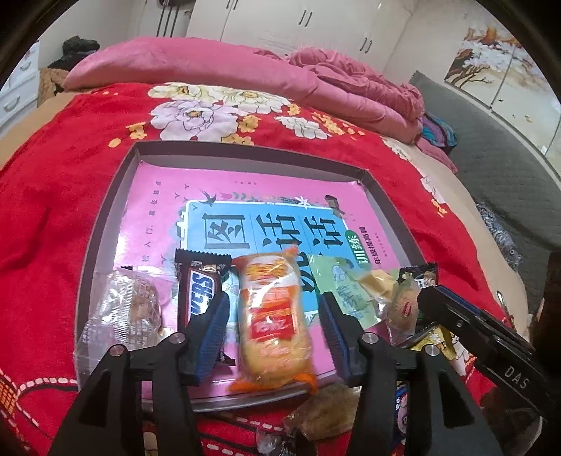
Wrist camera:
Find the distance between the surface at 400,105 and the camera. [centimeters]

around 67.9 cm

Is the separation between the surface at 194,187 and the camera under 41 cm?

yes

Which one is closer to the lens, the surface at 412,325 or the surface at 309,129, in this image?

the surface at 412,325

